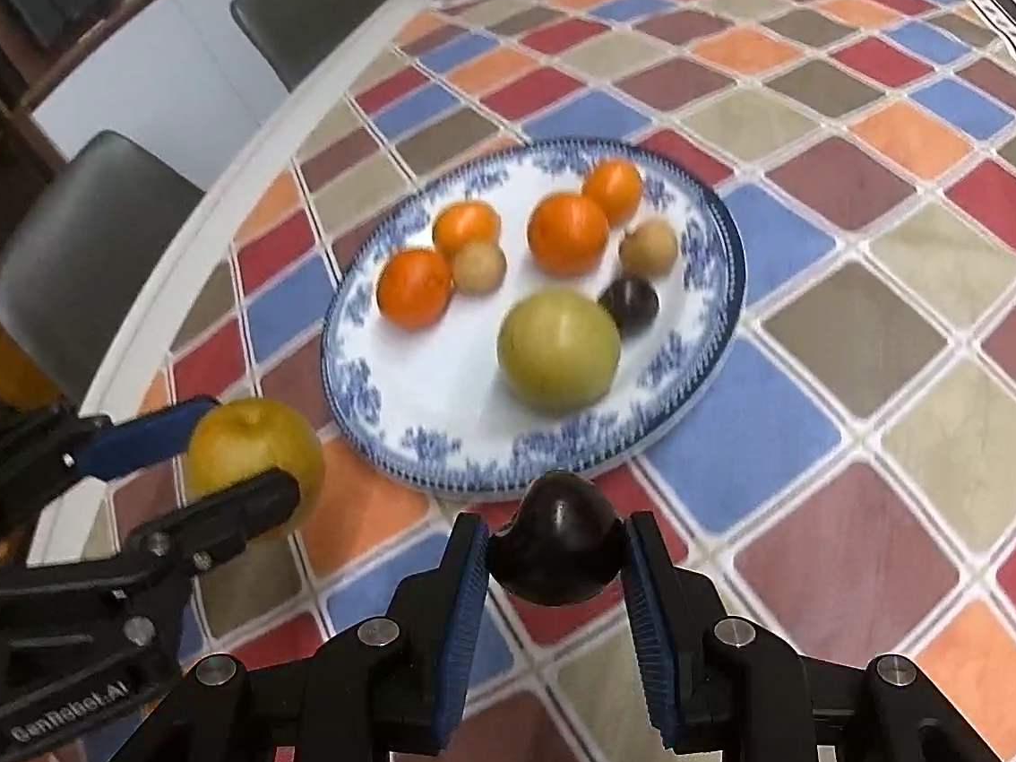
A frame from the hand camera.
If the dark plum at [557, 548] were pushed to the plate at [681, 391], would it move closer to the viewer or farther from the viewer?
farther
The dark plum at [557, 548] remains still. In the picture, must the plate at [681, 391] travel down or up to get to it?
down
Is the width of the dark plum at [557, 548] shorter than 5.3cm? (Y/N)
Y.
